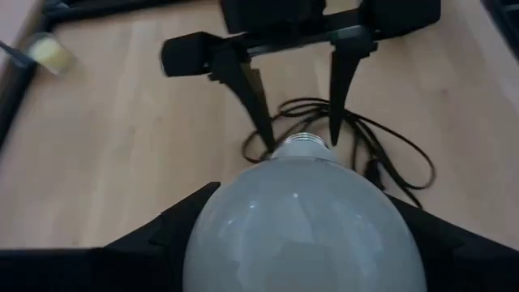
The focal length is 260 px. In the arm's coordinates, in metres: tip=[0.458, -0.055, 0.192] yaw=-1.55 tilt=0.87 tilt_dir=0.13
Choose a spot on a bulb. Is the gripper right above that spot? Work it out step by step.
Bulb: at (235, 227)
Going straight down, the gripper lands at: (285, 194)
Error right in the image ≈ -0.012 m
Error up in the image ≈ -0.022 m
Image right, in the arm's axes = (cos(yaw), sin(yaw)) = (cos(-1.55), sin(-1.55)) = (0.021, -1.000)
Image up, in the arm's axes = (-sin(yaw), cos(yaw)) = (1.000, 0.021)
Move = error right × image right + error up × image up = -0.012 × (0.021, -1.000) + (-0.022) × (1.000, 0.021) = (-0.022, 0.012) m
New position = tip + move = (0.458, -0.055) + (-0.022, 0.012) = (0.436, -0.043) m
Length of the move = √((-0.022)² + 0.012²) = 0.025 m
Lined up (within 0.02 m)? 0.025 ≥ 0.02, so no
